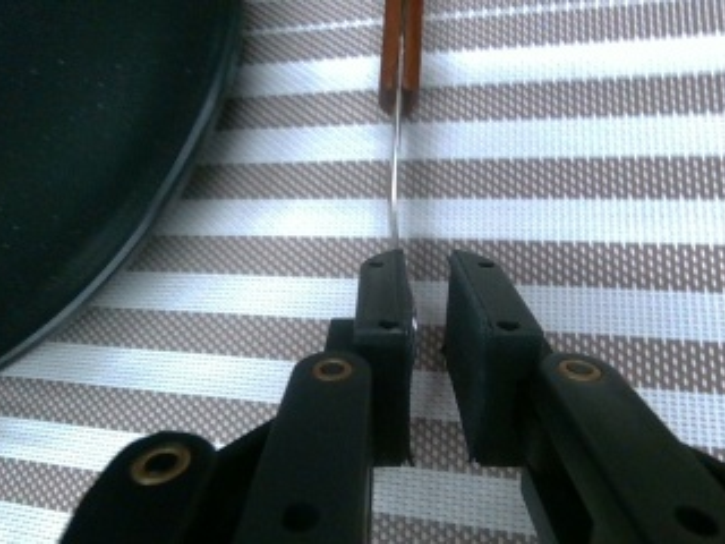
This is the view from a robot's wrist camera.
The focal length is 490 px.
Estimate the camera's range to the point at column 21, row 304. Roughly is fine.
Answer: I'd estimate 14cm.
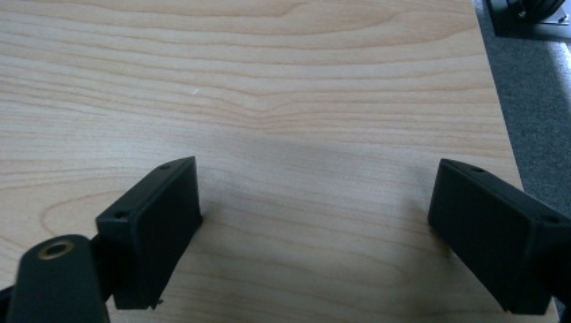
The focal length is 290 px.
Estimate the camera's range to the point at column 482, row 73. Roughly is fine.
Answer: I'd estimate 14cm.
